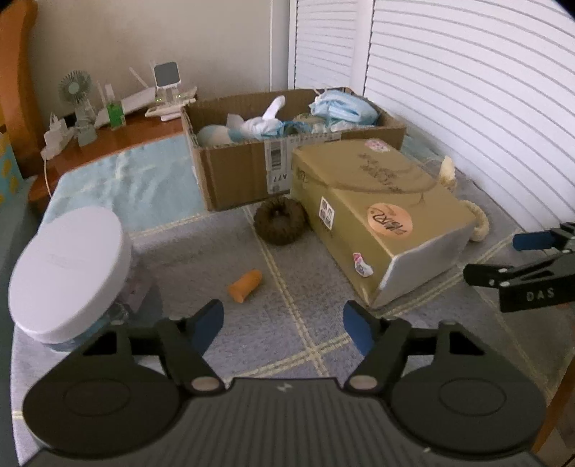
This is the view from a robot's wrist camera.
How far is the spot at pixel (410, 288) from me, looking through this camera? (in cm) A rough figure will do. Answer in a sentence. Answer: From the viewpoint of this photo, the spot at pixel (410, 288) is 18 cm away.
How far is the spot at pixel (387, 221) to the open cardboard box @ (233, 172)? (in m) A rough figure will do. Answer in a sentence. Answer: A string stretched from the spot at pixel (387, 221) to the open cardboard box @ (233, 172) would measure 0.14 m.
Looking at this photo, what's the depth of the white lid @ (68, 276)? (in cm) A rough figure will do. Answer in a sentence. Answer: The white lid @ (68, 276) sits 11 cm from the camera.
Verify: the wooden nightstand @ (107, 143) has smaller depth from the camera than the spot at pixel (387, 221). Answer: No.
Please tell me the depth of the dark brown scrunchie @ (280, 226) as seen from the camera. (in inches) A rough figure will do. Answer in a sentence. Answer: The camera is separated from the dark brown scrunchie @ (280, 226) by 9 in.
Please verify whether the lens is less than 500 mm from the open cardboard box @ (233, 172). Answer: Yes.
